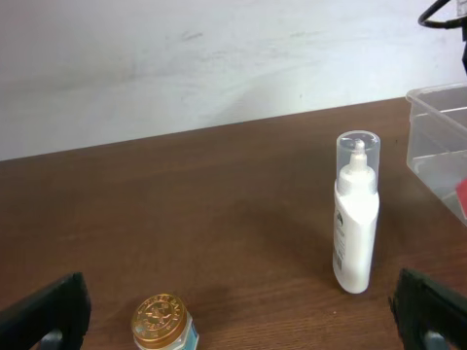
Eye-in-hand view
From the viewpoint of someone looking back toward the camera, is the bottle at pixel column 356, row 197 left of the jar? -> Yes
To bring the bottle at pixel column 356, row 197 horizontally closer to the jar, is moving it rightward in the image the wrong way? -> Yes
If the robot collected items in top-down order as shown in the photo, which of the bottle at pixel column 356, row 197 or the jar would be collected earlier? -> The bottle
